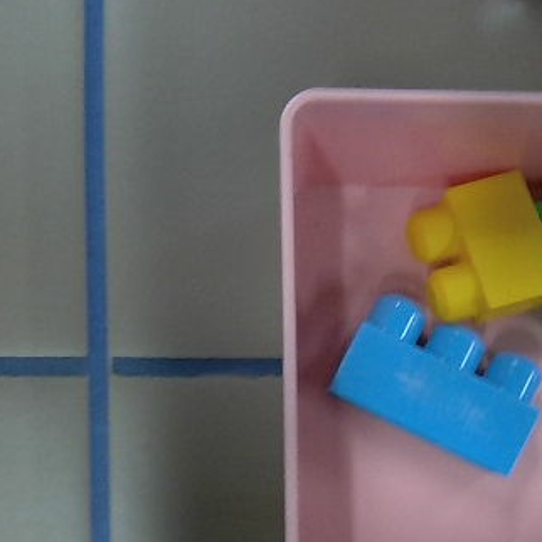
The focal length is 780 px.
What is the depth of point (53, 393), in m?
0.408
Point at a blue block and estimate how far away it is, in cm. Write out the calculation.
Location: (430, 391)
Edges: (355, 338), (533, 427)
Apparent size = √((533 - 355)² + (427 - 338)²) = 199 px
Physical size ≈ 9.3 cm
Distance = focal length × physical size / apparent size = 780 × 9.3 / 199 = 36.5 cm
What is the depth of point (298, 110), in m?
0.301
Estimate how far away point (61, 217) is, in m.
0.408
